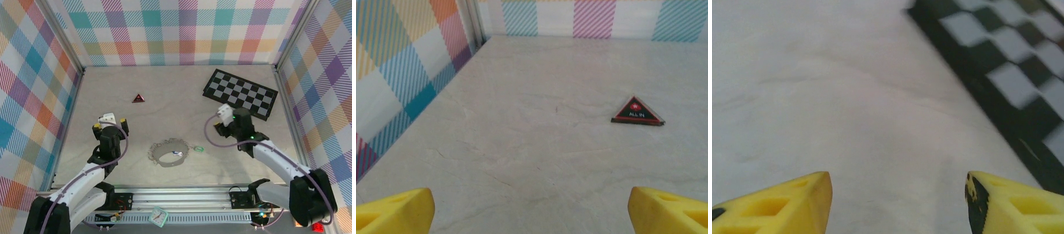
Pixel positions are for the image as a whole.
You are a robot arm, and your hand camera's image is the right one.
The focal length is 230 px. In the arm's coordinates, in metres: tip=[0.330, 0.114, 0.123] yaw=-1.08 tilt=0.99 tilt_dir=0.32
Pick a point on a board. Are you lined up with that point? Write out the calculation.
Board: pixel (1013, 56)
Going straight down, the gripper lands at: (864, 204)
Offset right in the picture ≈ 0.149 m
Offset up in the picture ≈ 0.145 m
Picture right, in the arm's axes = (cos(yaw), sin(yaw)) = (cos(-1.08), sin(-1.08)) = (0.471, -0.882)
Picture up, in the arm's axes = (-sin(yaw), cos(yaw)) = (0.882, 0.471)
Move = offset right × picture right + offset up × picture up = 0.149 × (0.471, -0.882) + 0.145 × (0.882, 0.471) = (0.198, -0.063) m
Target = tip + move = (0.330, 0.114) + (0.198, -0.063) = (0.528, 0.051) m
Distance to move = √(0.198² + (-0.063)²) = 0.208 m
Lined up (within 0.02 m)? 0.208 ≥ 0.02, so no
